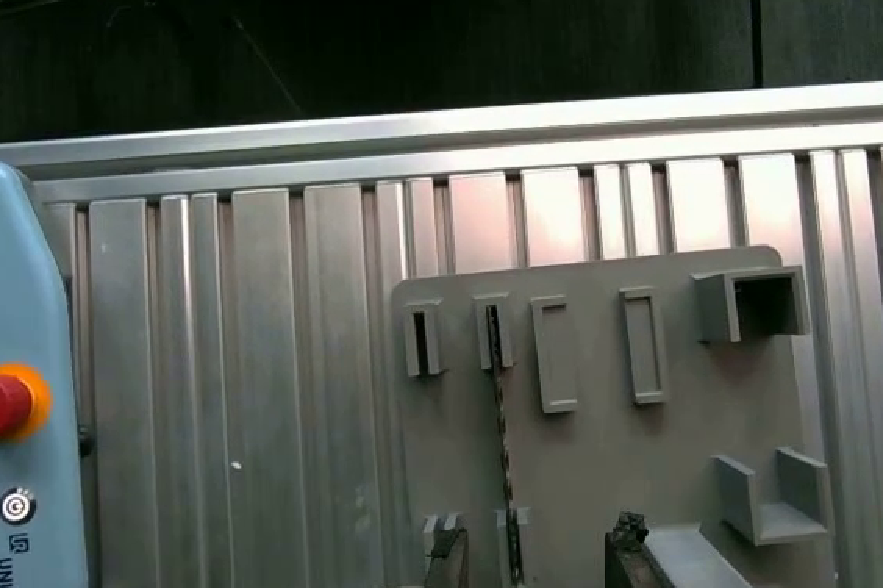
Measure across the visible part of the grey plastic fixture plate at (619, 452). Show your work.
True size ≈ 20.5 cm
Edges: (408, 476), (800, 438)
Apparent size = √((800 − 408)² + (476 − 438)²) = 394 px
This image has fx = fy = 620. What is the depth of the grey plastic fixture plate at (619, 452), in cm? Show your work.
Depth = focal length × true size ÷ apparent size = 620 × 20.5 ÷ 394 = 32.3 cm
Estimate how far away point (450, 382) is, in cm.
32.4
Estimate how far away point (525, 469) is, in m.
0.321
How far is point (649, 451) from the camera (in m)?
0.321
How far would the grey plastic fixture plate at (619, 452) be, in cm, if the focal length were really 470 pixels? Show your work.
Depth = focal length × true size ÷ apparent size = 470 × 20.5 ÷ 394 = 24.5 cm
